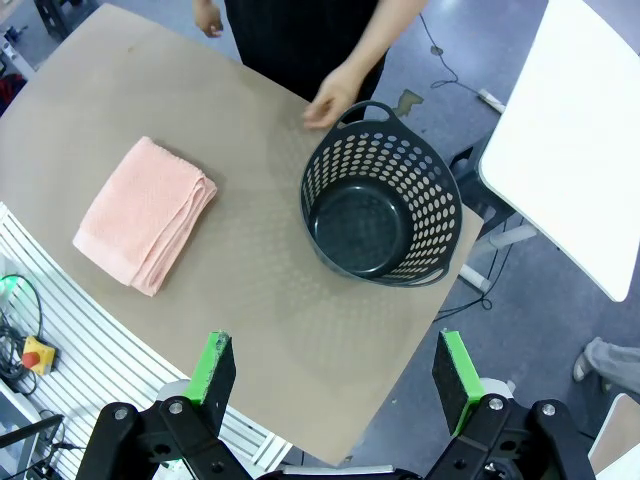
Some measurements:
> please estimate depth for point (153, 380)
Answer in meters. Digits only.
0.742
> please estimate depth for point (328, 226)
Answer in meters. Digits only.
0.699
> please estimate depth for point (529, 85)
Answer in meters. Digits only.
0.839
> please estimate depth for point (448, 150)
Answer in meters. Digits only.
1.794
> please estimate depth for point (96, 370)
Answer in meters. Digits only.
0.730
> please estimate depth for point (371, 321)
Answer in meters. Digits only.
0.677
